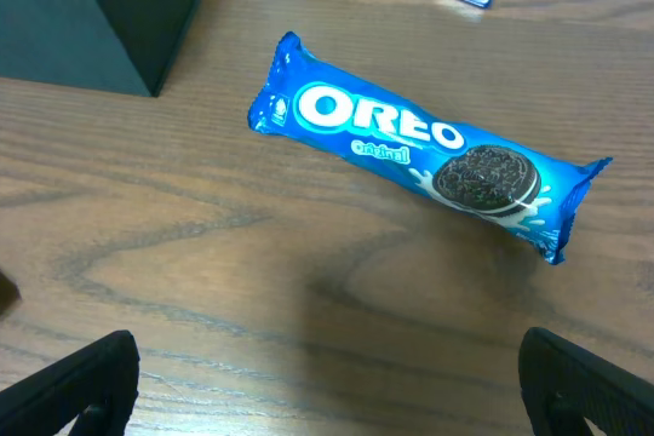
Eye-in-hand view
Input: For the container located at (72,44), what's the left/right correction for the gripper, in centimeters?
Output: left 14.2cm
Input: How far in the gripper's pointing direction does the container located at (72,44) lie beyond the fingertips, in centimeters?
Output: ~16.7cm
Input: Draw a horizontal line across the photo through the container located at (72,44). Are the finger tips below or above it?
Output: below
